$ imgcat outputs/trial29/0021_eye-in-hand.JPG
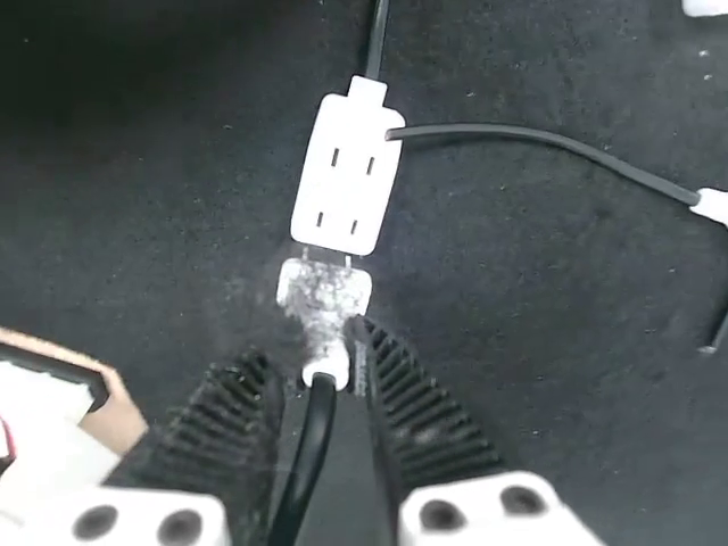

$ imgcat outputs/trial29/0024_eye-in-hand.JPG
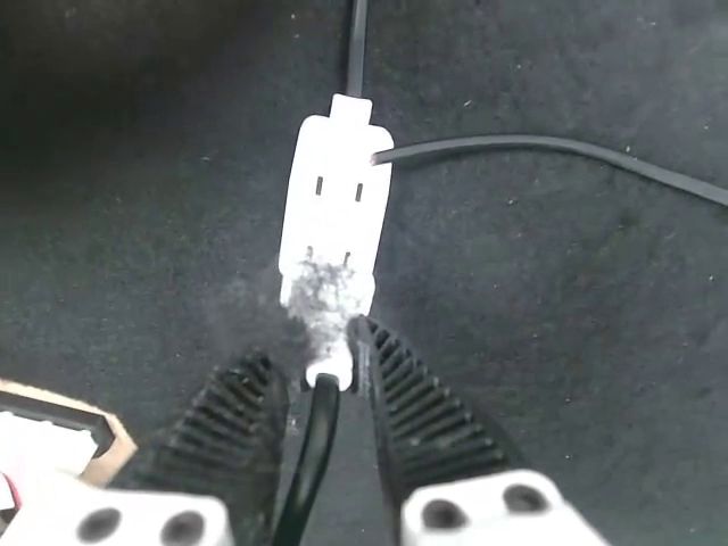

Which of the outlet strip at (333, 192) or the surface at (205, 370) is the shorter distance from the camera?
The outlet strip at (333, 192)
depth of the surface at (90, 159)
16.6 cm
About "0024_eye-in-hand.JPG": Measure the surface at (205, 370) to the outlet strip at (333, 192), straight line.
9.7 cm
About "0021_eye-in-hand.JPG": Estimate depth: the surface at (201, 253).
19.7 cm
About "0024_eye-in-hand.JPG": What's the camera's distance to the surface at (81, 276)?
18.3 cm
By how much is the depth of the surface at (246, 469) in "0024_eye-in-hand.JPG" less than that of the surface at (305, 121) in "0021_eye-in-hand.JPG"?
9.0 cm
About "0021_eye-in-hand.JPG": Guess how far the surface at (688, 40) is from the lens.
17.3 cm
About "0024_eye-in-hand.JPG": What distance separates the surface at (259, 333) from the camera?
19.4 cm
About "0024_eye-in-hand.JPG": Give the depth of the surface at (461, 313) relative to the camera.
19.2 cm
